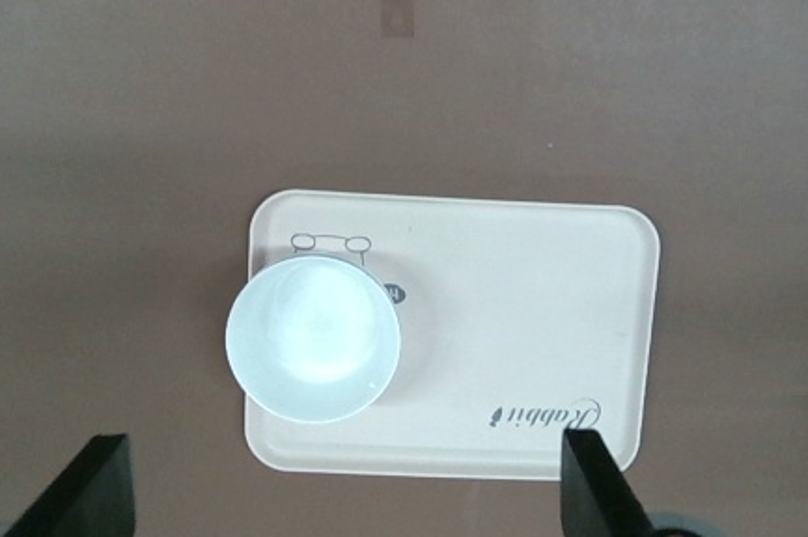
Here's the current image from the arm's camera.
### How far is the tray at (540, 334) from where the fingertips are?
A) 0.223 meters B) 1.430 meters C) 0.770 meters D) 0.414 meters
D)

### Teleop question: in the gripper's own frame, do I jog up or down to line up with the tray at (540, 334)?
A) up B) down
B)

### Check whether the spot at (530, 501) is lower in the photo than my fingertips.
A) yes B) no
A)

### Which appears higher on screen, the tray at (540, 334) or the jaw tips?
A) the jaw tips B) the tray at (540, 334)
B)

